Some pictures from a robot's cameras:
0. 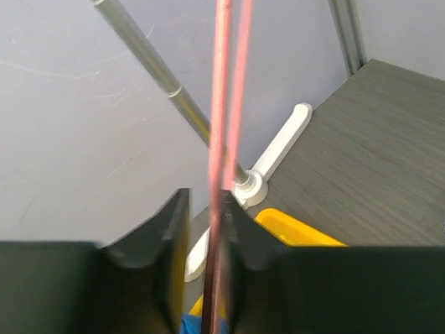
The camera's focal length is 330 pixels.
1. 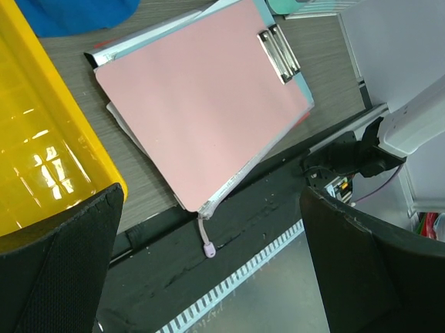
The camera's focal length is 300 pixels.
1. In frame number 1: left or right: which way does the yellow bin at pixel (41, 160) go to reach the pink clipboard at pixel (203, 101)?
right
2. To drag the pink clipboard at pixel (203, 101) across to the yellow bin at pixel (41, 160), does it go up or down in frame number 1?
down
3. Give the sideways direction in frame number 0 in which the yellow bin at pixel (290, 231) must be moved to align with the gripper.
left
